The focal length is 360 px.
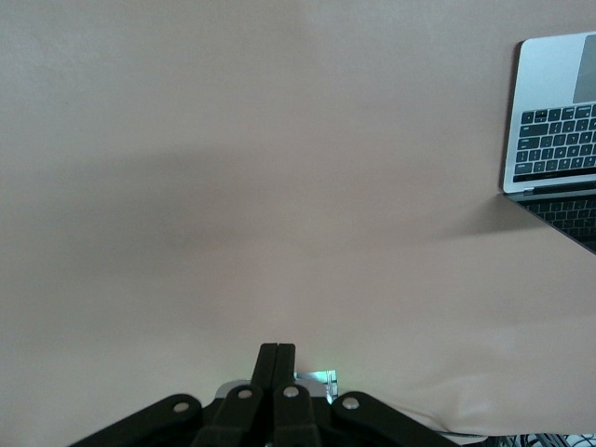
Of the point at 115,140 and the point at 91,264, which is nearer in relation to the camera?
the point at 115,140

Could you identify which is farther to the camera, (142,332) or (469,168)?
(142,332)

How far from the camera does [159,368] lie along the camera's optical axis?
665 mm

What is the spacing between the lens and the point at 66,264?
573mm

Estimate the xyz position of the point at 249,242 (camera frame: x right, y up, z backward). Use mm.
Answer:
(-81, -24, -569)

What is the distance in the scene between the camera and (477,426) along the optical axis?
0.762 m

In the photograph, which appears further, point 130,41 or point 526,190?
point 526,190

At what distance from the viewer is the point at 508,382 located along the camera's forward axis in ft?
2.341

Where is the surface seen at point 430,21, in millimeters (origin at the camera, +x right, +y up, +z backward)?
(165, 262, -455)

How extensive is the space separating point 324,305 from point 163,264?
0.276 m

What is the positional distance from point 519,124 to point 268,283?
1.455 ft

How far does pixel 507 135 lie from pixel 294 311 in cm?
43.0

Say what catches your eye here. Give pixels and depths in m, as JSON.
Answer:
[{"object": "laptop", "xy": [557, 130], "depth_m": 0.510}]

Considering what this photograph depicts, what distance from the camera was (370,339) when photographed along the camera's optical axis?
2.153 ft

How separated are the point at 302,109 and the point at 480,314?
474 mm

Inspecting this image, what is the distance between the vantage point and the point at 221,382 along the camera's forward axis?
68.4 centimetres

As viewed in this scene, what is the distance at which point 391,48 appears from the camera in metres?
0.466

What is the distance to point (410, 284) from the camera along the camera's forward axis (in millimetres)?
612
